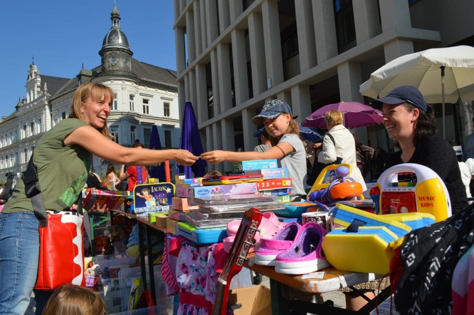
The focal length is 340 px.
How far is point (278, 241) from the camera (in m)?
1.259
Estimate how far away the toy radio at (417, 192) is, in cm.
126.5
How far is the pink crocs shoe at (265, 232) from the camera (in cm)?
150.7
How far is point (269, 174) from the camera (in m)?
2.449
